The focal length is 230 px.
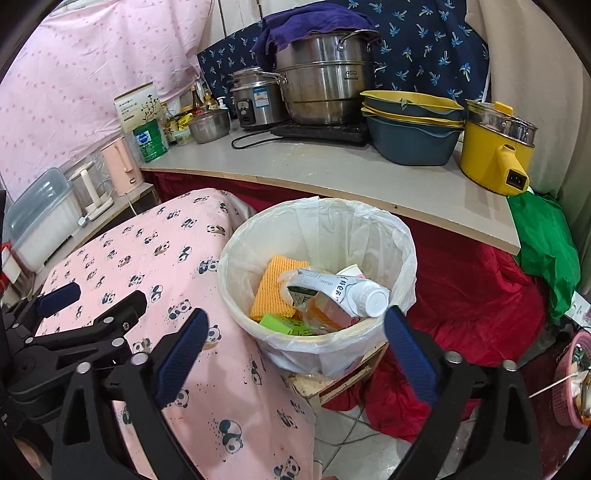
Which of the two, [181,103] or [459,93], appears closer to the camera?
[459,93]

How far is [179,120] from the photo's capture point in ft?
3.141

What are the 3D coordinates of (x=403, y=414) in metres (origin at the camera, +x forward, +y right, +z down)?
(0.539, 0.346, 0.539)

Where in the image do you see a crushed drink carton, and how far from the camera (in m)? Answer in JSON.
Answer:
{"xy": [344, 290], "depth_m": 0.221}

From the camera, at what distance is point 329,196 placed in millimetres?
393

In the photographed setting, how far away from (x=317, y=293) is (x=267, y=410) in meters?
0.171

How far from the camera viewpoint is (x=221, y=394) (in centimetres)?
17.6

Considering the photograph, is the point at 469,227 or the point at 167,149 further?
the point at 167,149

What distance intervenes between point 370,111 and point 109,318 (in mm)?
500

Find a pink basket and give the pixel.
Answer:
[573, 380]

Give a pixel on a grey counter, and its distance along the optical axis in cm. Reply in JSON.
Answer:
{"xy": [332, 174], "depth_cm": 41.2}

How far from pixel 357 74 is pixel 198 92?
3.200 feet

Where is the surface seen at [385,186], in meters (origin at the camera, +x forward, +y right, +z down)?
(0.358, 0.149, -0.104)

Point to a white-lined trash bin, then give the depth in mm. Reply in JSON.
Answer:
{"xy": [229, 259], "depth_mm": 305}

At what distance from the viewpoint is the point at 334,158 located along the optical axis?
47.3cm

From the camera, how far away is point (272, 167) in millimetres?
472

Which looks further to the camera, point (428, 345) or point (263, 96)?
point (263, 96)

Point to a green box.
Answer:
(277, 325)

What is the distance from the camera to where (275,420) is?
0.595 ft

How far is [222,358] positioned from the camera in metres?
0.204

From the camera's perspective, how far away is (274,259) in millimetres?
399

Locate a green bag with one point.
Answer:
(547, 251)

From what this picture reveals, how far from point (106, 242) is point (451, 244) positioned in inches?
31.86
